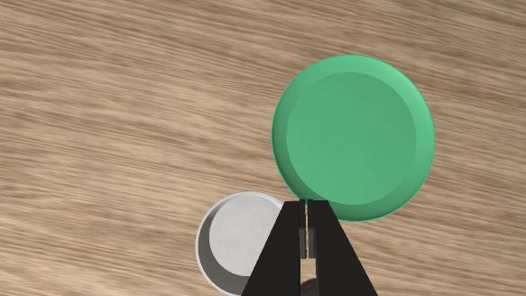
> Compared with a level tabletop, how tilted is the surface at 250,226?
Roughly 0°.
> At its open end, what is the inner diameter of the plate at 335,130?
Roughly 9.7 in.
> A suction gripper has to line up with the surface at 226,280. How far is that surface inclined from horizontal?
Roughly 84°.
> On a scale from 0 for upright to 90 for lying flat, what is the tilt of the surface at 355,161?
Roughly 90°.
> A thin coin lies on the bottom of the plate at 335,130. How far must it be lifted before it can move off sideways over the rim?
Roughly 0.5 in.
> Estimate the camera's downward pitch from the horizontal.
Roughly 86°.
